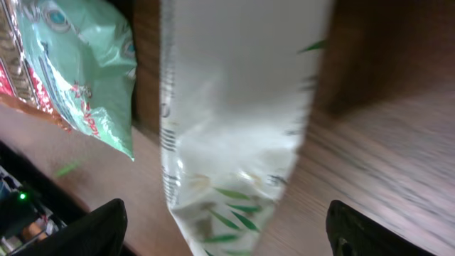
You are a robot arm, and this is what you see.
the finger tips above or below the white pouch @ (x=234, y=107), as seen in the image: below
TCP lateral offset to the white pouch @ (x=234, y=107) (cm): 0.5 to the right
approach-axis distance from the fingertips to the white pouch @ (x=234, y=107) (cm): 4.9
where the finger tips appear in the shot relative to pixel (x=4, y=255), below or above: above
